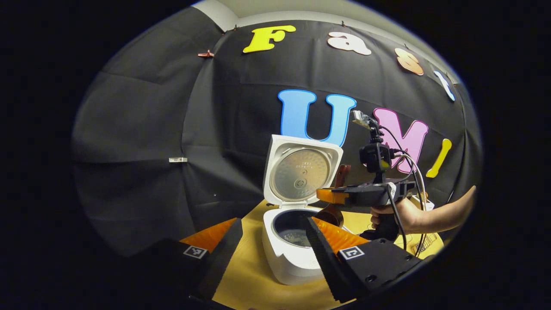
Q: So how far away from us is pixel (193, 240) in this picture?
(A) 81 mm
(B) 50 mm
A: (A)
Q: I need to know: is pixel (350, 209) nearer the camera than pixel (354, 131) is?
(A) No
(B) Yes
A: (A)
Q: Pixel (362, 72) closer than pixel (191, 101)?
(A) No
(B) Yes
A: (B)
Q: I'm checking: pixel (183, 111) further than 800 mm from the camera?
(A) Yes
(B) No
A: (B)
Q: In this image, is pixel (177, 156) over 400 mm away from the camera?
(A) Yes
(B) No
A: (A)
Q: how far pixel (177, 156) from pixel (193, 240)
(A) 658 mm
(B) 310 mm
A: (A)
